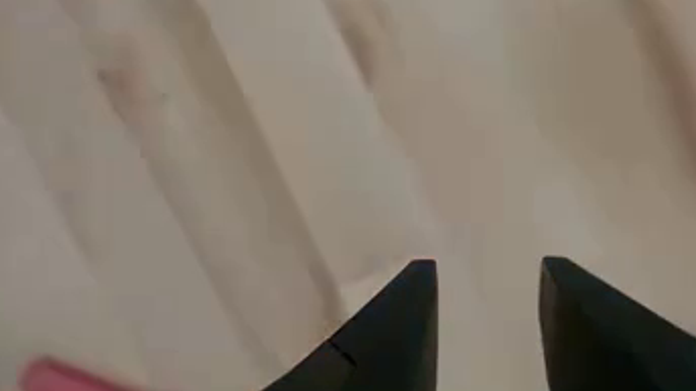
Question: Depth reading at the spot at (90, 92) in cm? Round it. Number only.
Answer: 26

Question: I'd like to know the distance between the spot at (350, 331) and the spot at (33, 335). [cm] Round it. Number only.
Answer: 25

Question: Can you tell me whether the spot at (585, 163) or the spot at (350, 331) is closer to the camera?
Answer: spot at (350, 331)

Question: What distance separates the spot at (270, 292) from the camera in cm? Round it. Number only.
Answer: 25

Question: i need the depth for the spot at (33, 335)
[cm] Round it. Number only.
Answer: 29

